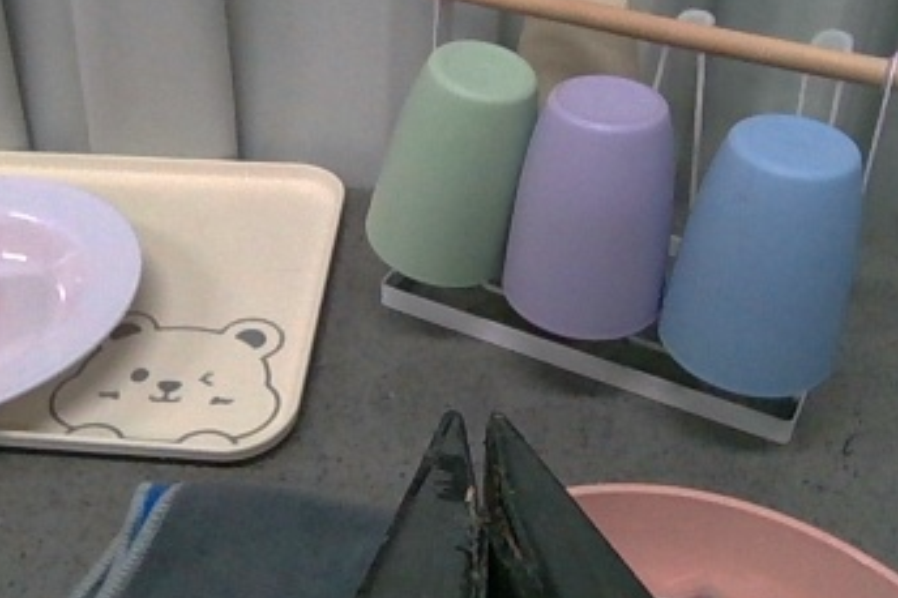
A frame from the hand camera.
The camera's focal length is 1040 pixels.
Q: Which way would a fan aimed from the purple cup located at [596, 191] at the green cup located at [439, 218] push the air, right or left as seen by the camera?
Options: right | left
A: left
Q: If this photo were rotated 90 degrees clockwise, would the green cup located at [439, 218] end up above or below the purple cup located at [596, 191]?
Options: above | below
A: above
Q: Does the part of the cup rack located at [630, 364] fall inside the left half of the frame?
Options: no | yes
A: no
